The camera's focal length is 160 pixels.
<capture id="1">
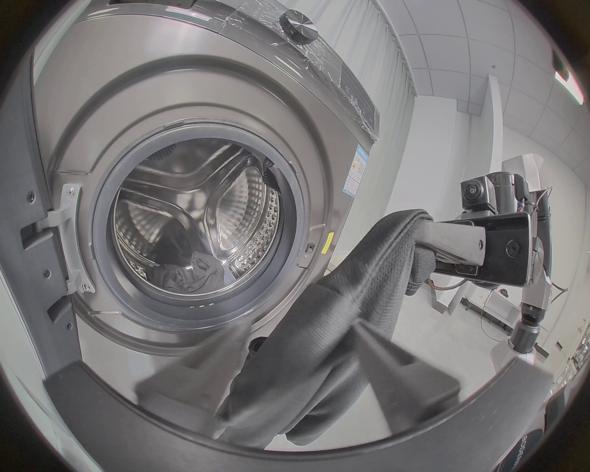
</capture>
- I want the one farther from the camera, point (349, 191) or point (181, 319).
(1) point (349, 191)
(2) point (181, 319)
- (1) point (349, 191)
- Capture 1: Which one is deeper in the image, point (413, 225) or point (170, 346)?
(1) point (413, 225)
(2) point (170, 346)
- (2) point (170, 346)
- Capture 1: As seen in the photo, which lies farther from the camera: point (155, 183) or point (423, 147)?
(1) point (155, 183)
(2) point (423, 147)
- (2) point (423, 147)
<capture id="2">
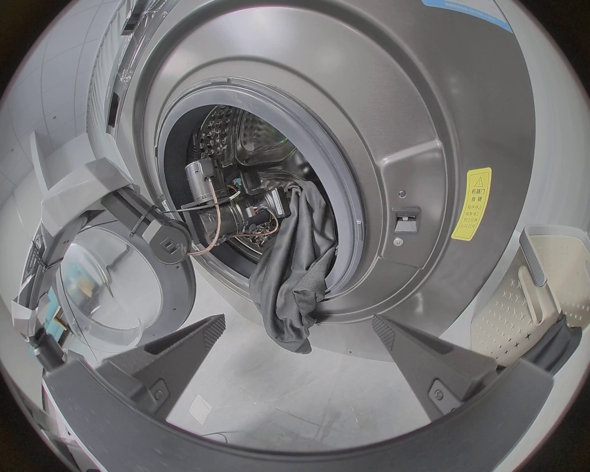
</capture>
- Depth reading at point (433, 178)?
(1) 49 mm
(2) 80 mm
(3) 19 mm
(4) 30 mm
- (2) 80 mm
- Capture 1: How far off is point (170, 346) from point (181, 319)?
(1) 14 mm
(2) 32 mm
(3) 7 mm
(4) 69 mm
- (4) 69 mm
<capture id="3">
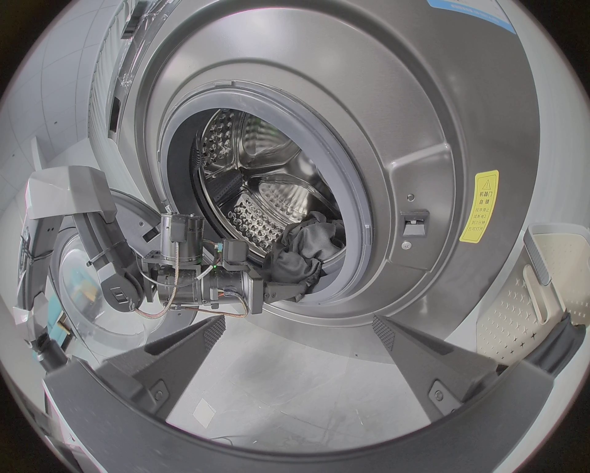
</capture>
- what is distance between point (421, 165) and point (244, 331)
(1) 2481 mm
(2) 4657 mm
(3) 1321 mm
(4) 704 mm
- (4) 704 mm
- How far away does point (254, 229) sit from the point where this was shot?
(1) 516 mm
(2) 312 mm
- (1) 516 mm
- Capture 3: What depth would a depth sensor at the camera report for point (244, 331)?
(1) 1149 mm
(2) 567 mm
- (2) 567 mm
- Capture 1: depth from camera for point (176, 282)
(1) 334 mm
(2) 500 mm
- (1) 334 mm
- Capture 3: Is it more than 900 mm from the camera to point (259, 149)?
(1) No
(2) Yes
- (1) No
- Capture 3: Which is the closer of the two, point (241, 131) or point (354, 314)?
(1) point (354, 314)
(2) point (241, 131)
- (1) point (354, 314)
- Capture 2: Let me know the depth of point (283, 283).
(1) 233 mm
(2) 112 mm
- (1) 233 mm
